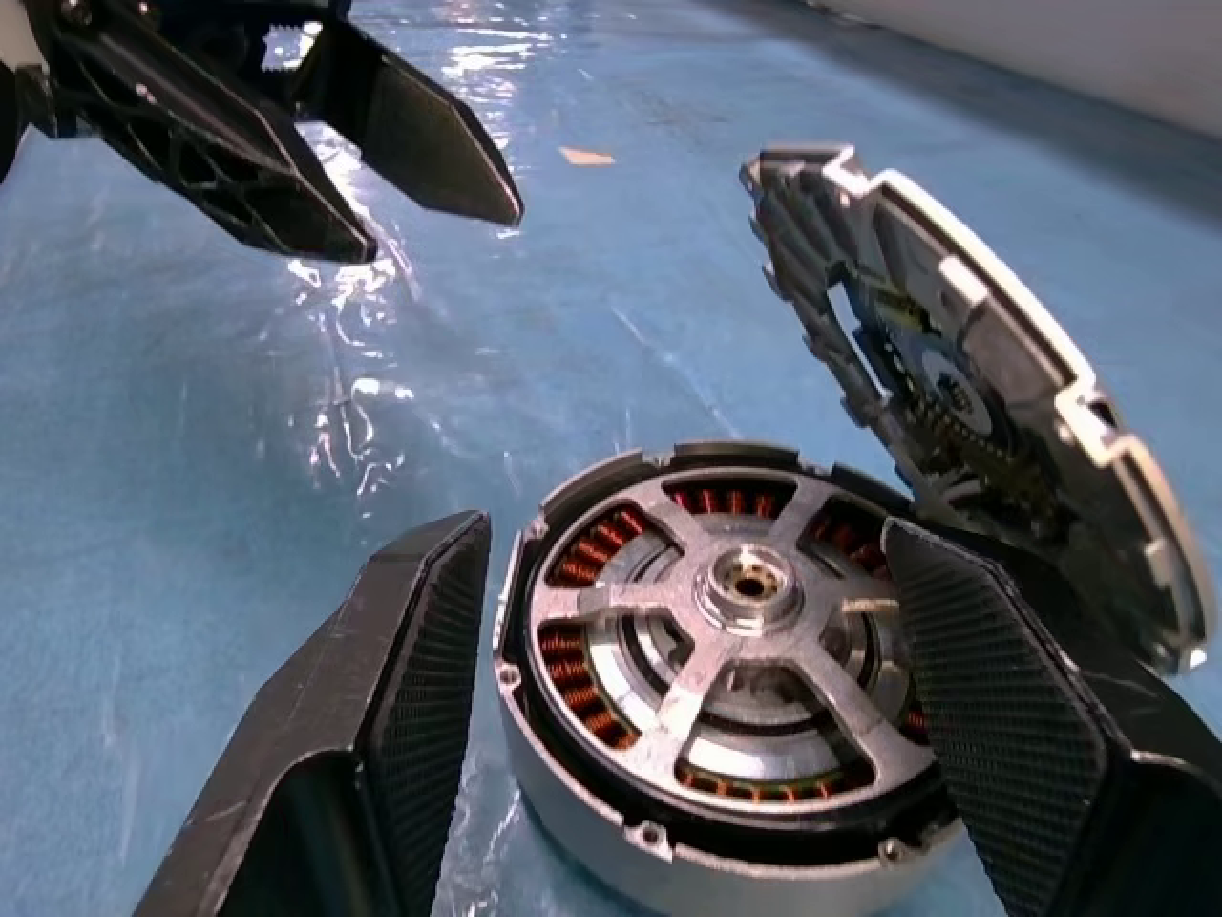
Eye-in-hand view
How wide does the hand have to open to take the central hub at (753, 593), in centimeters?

1.7 cm

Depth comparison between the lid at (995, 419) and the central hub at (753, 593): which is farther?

The central hub

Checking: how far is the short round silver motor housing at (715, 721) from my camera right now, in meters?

0.119 m

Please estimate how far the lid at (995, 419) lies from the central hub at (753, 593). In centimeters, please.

5.3 cm

